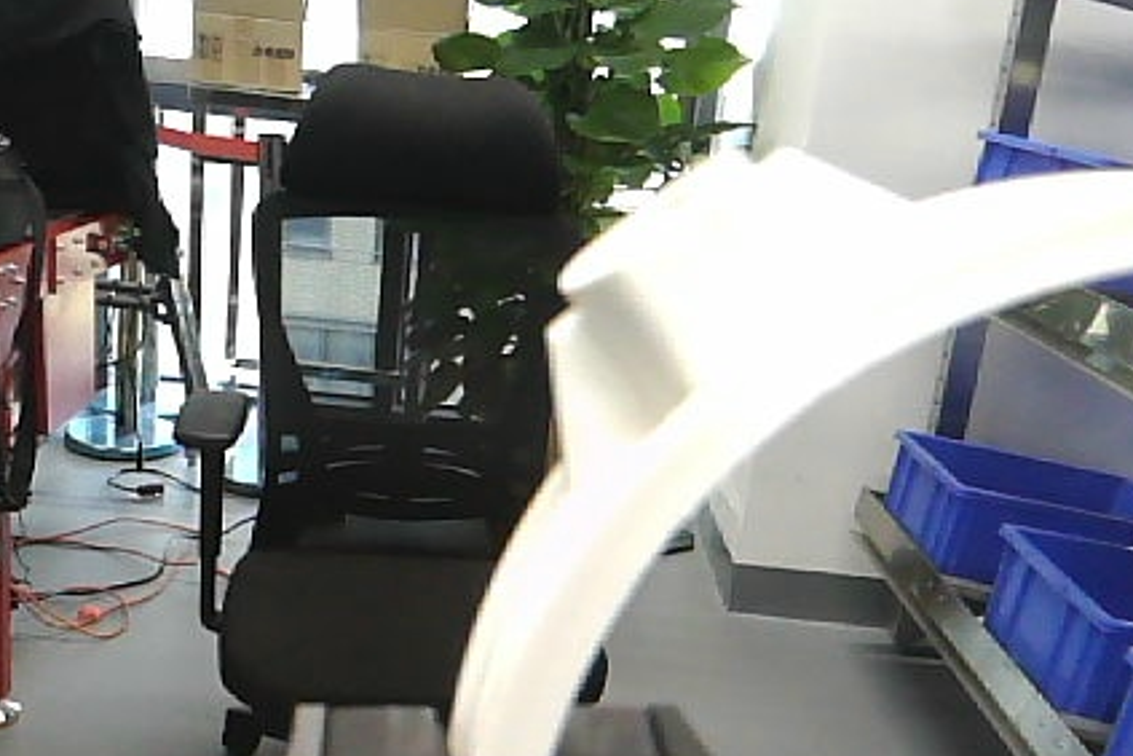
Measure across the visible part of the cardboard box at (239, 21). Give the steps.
True span: about 23.6 cm
Opposite edges: (196, 19), (300, 25)
Span in the image = sqrt((300 - 196)^2 + (25 - 19)^2) = 104 px
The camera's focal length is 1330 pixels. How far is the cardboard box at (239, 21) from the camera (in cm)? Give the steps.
Depth = focal length * true span / span in the image = 1330 * 23.6 / 104 = 301.8 cm
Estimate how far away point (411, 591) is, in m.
1.817
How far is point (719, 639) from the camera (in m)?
2.647
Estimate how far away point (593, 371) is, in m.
0.110
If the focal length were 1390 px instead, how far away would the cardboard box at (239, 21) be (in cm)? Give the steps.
Depth = focal length * true span / span in the image = 1390 * 23.6 / 104 = 315.4 cm
